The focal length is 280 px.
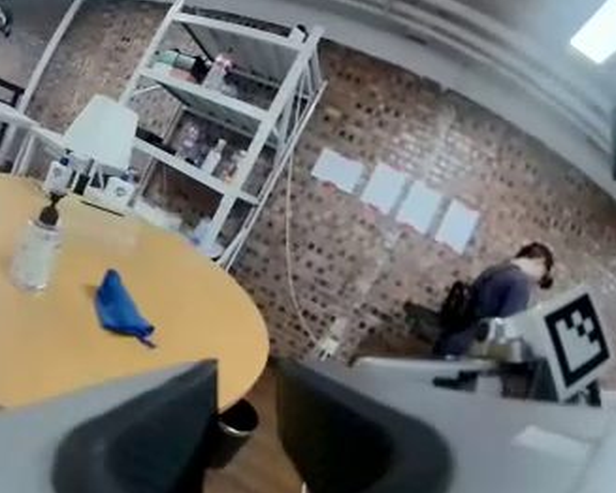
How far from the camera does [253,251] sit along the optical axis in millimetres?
1899

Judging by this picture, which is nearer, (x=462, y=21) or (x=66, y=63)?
(x=462, y=21)

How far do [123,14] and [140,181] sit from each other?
1.840 meters

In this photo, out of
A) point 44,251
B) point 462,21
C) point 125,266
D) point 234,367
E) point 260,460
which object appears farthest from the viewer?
point 462,21

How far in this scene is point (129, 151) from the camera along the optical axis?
2.128 feet

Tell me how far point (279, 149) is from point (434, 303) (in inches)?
55.65

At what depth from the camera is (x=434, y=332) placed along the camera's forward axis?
1881 mm

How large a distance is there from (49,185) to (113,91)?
194.1 centimetres

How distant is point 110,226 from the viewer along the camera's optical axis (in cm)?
60.5

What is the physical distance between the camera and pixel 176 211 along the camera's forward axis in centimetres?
191.7

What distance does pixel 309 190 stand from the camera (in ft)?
6.086

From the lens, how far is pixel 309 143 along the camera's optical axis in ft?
6.020

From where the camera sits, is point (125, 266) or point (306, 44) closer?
point (125, 266)

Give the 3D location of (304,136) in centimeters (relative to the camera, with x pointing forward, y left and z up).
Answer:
(183.4, 0.7, 73.6)

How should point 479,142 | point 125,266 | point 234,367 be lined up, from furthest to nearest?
point 479,142, point 125,266, point 234,367

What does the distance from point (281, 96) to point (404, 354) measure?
1752mm

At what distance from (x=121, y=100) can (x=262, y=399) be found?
1.984m

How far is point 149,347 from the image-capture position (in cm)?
41.3

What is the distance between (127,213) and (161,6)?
2.492 metres

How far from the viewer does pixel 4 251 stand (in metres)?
0.336

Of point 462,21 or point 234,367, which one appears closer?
point 234,367

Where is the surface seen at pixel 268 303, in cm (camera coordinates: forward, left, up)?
(191.9, 26.0, -39.5)

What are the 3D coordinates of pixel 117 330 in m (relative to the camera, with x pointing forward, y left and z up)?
(0.395, 0.307, -0.149)
